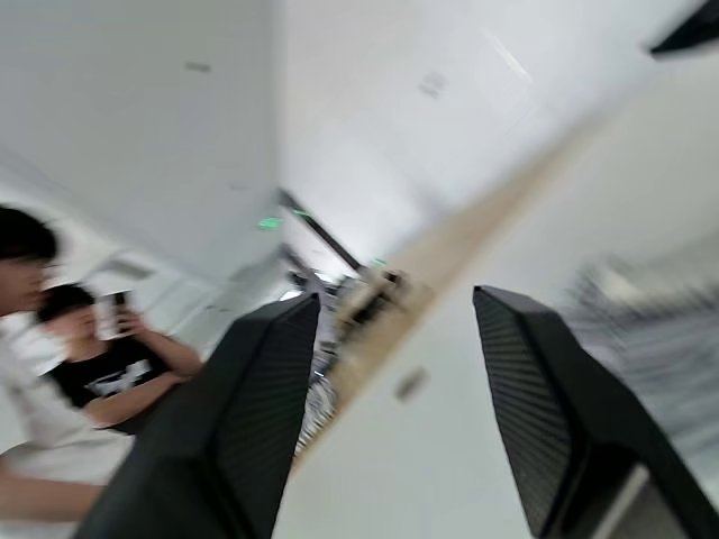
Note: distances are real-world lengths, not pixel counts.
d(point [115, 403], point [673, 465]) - 1.23 meters.
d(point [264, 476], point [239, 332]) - 0.03 meters.
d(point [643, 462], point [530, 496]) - 0.03 meters.
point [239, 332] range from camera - 0.07 meters.
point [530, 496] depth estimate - 0.07 meters.
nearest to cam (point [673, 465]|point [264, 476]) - Point [673, 465].
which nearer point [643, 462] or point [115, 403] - Point [643, 462].
